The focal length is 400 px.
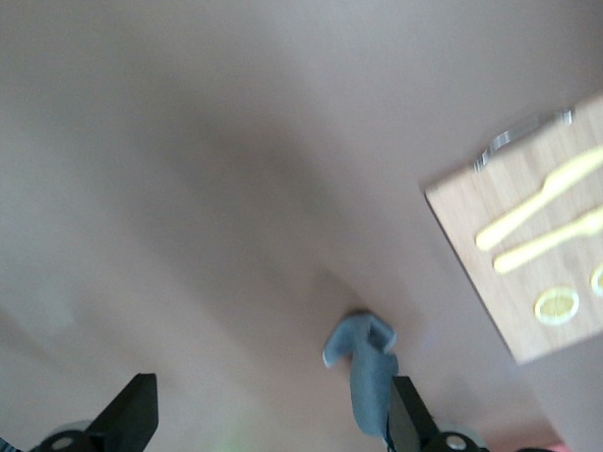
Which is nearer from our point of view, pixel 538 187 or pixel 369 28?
pixel 369 28

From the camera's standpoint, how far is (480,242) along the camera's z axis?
508 millimetres

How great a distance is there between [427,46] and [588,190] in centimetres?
26.8

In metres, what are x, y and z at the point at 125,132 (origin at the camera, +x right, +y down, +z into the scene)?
(-0.203, -0.108, 0.454)

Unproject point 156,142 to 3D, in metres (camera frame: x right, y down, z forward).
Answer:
(-0.169, -0.097, 0.459)

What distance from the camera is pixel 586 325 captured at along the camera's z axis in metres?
0.58

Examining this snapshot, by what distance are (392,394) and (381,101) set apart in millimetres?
354

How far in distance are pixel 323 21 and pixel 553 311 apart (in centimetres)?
50.5

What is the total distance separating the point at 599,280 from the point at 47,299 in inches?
31.08

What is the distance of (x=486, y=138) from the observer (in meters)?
0.45

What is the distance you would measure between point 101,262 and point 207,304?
158 millimetres

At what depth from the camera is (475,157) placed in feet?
1.51

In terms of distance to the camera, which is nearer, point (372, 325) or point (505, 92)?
point (505, 92)

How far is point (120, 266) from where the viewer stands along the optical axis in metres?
0.54

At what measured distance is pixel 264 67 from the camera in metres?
0.42

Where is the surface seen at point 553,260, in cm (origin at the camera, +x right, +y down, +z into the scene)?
(33.7, 4.6, 52.2)

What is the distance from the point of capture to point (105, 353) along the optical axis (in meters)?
0.63

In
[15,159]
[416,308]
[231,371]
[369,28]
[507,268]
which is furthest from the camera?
[231,371]

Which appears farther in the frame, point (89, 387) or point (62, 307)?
point (89, 387)

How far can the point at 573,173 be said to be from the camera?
0.46 m

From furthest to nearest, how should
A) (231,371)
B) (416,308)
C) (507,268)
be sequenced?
(231,371)
(416,308)
(507,268)

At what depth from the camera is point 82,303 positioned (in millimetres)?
576

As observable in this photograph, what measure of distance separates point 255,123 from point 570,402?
702mm
